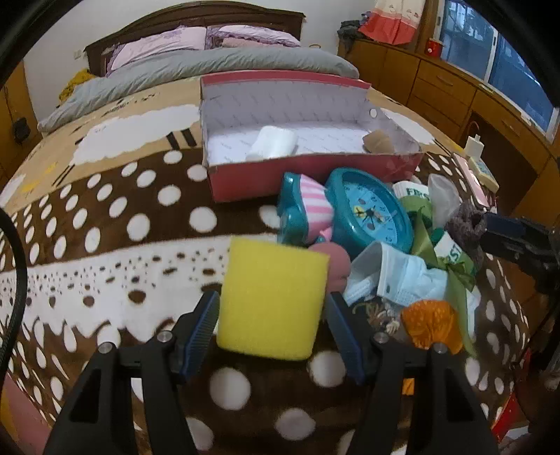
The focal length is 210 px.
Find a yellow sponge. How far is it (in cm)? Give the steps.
Location: (273, 289)
Endpoints: (221, 291), (321, 309)
Size in the image = √((321 − 221)² + (309 − 291)²) = 102 px
True size ≈ 5.6 cm
Distance from the camera = focal length × true size ÷ size in the image = 210 × 5.6 ÷ 102 = 11.5 cm
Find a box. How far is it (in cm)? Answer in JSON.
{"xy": [329, 112], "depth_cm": 31.1}
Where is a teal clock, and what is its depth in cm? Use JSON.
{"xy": [368, 212], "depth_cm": 18.4}
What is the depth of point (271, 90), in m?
0.257
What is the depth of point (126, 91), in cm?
58.7
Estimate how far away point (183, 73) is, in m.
0.640
